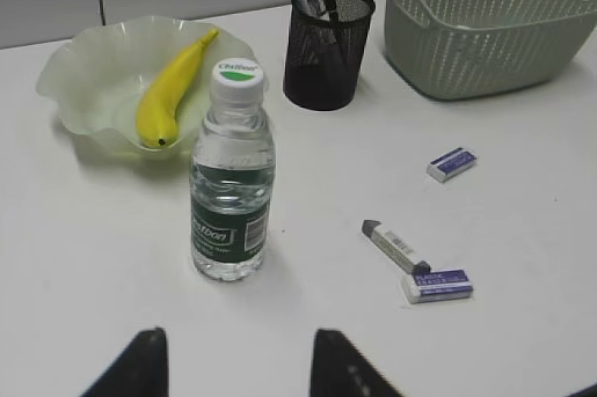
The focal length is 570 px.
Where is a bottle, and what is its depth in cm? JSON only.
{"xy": [228, 182], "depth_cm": 36.5}
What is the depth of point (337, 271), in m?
0.448
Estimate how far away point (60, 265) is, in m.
0.444
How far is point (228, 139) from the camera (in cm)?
35.0
